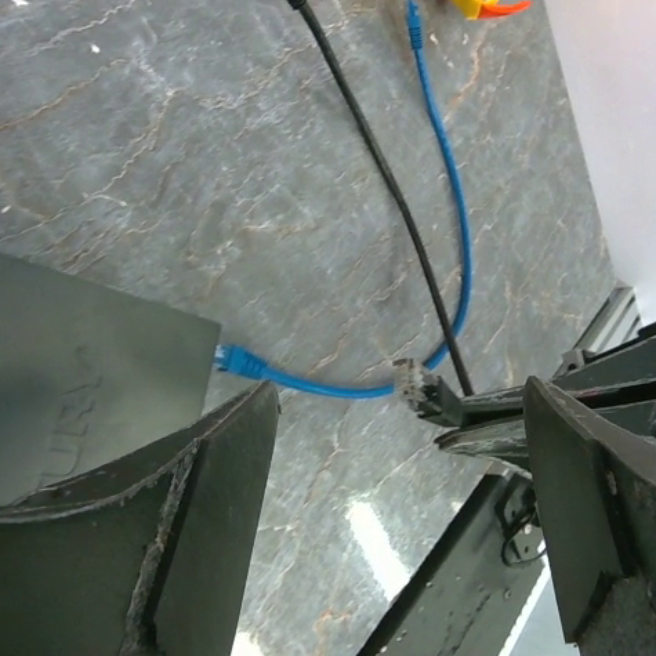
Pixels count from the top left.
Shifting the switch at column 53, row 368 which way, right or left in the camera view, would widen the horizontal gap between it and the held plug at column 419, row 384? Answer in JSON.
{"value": "left"}
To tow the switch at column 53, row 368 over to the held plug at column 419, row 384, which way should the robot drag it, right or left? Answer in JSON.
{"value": "right"}
